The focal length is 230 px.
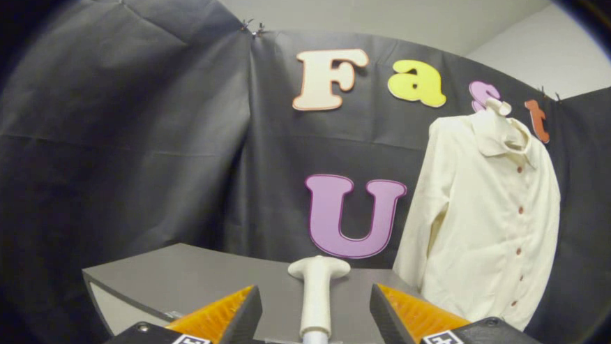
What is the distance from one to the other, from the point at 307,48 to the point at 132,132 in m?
0.719

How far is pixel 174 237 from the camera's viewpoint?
45.6 centimetres

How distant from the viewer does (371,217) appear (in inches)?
27.37

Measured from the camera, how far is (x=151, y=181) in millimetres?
446

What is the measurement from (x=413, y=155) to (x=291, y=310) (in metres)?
0.656

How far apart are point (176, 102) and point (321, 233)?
0.627 meters

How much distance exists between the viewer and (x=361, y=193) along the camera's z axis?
70.5cm

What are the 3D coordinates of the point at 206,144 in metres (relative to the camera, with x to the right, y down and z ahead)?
(-0.266, -0.089, 0.575)

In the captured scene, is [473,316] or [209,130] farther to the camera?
[209,130]

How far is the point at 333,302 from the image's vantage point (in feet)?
0.847

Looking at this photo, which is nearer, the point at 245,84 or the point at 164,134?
the point at 164,134

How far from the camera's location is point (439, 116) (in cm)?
72.4

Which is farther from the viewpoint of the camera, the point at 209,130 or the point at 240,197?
the point at 240,197

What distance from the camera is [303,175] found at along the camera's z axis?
28.76 inches

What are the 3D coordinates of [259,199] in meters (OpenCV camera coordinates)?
(-0.147, 0.099, 0.707)

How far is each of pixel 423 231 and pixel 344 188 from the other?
393 millimetres

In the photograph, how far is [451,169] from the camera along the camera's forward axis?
1.128 ft
